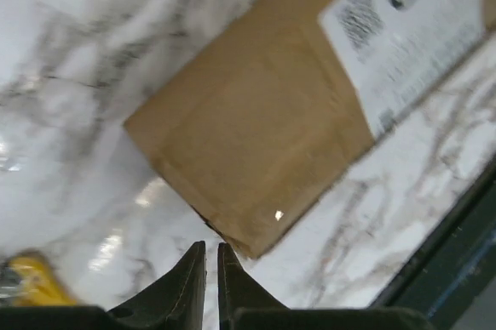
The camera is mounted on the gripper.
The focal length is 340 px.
The left/right gap between the gripper fingers and the label measures 7.8 centimetres right.
The box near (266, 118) sits 6.1 centimetres from the gripper's fingertips.
The fingertips would draw even with the label after a forward move of 6.1 centimetres.
